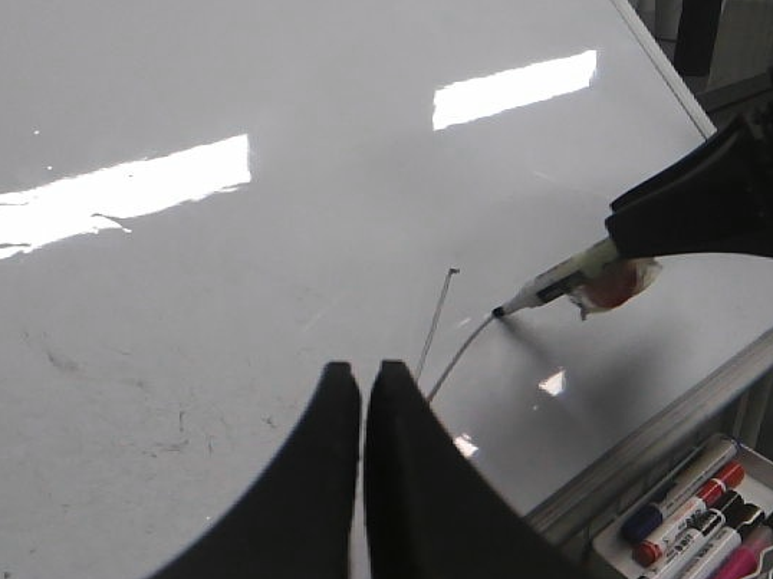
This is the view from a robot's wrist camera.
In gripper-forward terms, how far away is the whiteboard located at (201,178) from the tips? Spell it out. Twenty-three centimetres.
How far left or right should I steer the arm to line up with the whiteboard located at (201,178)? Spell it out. Left seven centimetres.
